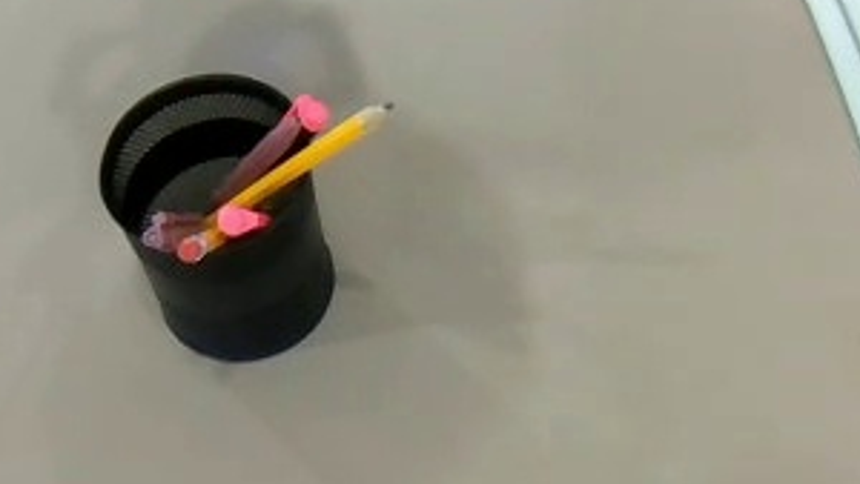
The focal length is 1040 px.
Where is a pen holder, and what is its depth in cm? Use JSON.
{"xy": [253, 299], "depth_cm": 41.6}
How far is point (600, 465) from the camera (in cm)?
42.4
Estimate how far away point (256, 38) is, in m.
0.53
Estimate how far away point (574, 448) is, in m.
0.43
